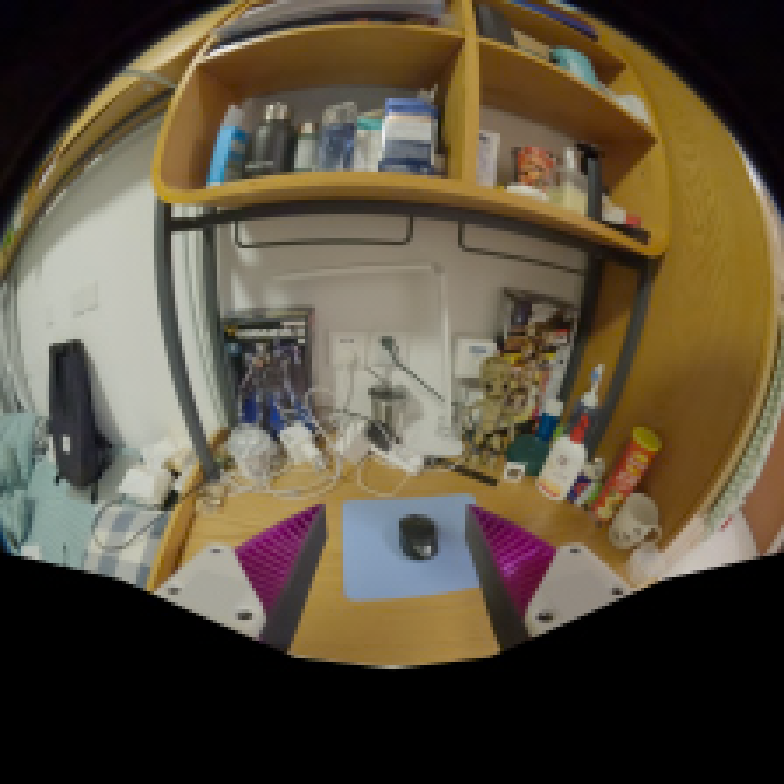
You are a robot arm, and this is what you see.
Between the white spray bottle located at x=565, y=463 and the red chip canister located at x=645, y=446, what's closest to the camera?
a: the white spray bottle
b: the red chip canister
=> b
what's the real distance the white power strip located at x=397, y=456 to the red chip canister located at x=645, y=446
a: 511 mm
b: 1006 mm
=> a
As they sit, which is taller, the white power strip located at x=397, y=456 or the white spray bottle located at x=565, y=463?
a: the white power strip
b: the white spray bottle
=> b
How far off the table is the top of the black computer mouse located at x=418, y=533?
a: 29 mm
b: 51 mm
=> b
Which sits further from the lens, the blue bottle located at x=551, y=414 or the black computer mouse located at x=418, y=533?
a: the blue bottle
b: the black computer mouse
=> a
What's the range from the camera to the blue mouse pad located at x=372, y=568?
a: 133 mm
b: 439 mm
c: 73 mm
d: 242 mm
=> b
